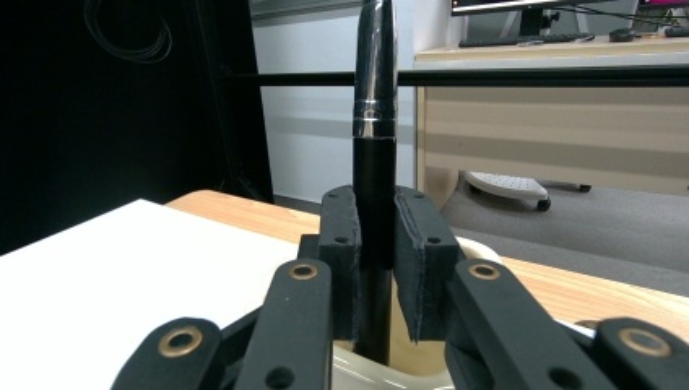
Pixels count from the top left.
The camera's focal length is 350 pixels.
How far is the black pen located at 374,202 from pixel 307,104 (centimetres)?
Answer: 146.8
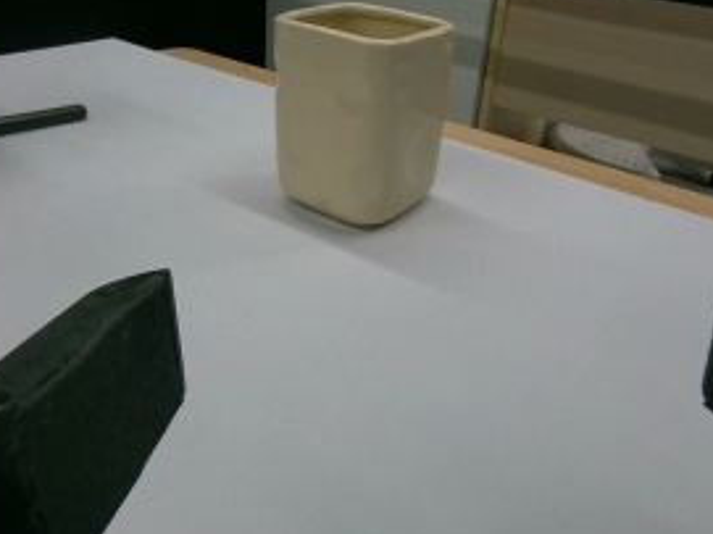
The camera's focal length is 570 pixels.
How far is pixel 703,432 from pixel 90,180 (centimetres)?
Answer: 36.1
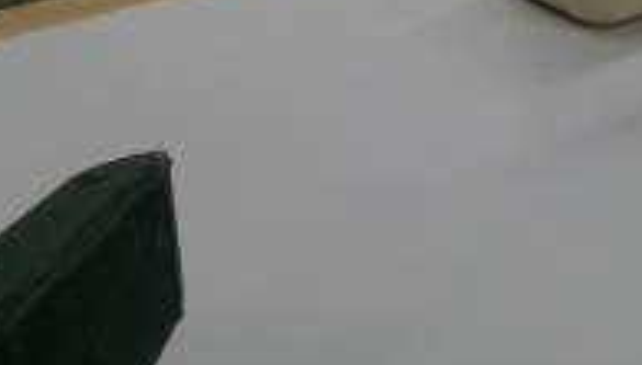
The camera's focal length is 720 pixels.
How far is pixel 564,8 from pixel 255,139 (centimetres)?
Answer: 16.6
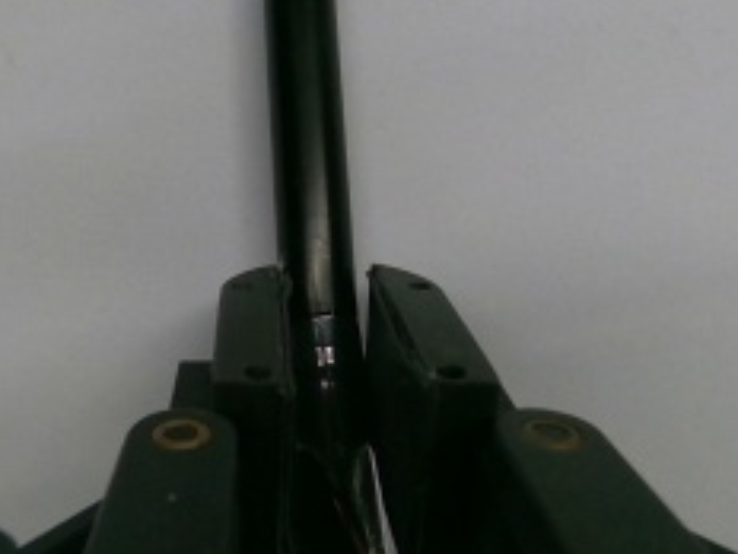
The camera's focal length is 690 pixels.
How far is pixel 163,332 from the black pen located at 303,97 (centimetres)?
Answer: 4.3
